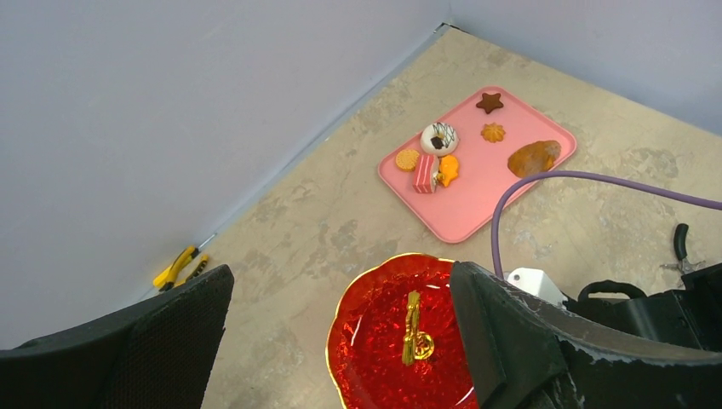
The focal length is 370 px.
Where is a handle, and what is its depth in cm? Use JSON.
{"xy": [680, 232], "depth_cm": 53.4}
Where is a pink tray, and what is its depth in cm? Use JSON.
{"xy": [455, 210], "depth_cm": 62.6}
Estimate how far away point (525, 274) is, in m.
0.38
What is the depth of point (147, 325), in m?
0.09
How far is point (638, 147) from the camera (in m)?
0.62
